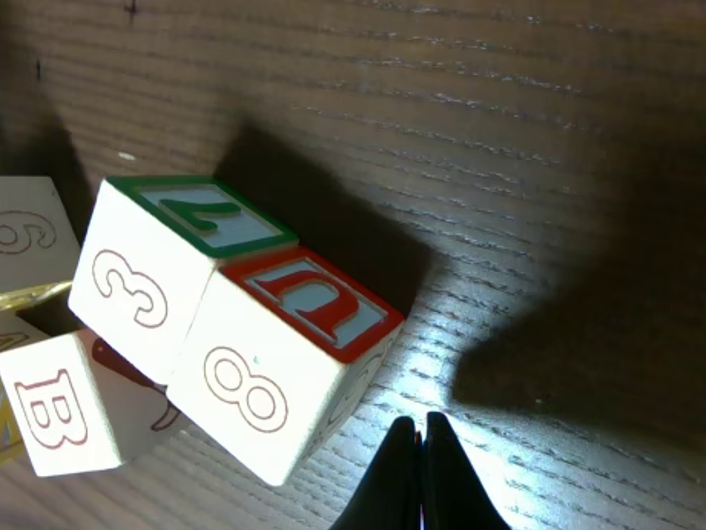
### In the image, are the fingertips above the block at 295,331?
No.

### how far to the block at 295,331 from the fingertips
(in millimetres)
34 millimetres.

